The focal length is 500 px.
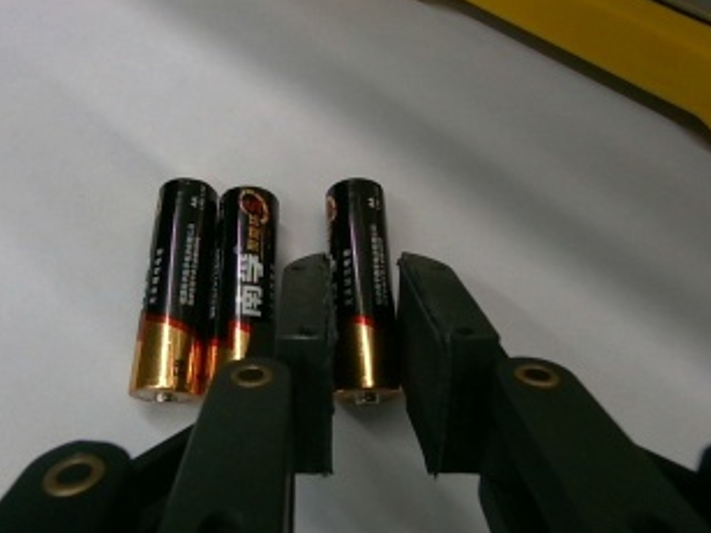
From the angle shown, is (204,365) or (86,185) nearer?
(204,365)

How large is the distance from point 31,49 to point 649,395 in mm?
189

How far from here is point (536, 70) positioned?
151 mm

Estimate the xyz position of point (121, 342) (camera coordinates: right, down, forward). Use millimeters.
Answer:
(-52, 17, 107)

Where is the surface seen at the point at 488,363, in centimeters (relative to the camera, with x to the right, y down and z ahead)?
(1.8, 1.3, 7.1)

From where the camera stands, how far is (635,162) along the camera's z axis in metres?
0.137

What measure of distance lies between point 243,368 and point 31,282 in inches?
2.95

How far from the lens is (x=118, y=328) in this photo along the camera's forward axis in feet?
0.357

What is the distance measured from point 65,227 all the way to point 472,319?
0.331ft

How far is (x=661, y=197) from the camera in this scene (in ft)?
0.435

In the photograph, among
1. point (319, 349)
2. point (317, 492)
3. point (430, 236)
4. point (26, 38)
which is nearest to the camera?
point (319, 349)

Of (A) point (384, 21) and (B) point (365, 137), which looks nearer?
(B) point (365, 137)

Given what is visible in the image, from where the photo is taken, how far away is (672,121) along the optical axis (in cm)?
14.5

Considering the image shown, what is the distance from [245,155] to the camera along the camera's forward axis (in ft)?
0.432

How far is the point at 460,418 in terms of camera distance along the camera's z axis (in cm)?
7.3

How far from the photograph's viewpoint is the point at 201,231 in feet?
0.357

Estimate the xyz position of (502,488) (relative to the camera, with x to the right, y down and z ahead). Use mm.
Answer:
(20, 30, 69)

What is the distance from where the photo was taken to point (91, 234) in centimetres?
11.9

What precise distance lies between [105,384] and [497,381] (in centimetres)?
8.1

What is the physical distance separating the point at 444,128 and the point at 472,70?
0.024 meters

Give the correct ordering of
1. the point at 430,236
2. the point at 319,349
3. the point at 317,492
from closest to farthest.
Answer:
the point at 319,349 → the point at 317,492 → the point at 430,236

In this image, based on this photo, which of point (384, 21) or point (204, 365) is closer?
point (204, 365)

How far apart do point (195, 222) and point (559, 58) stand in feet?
0.389
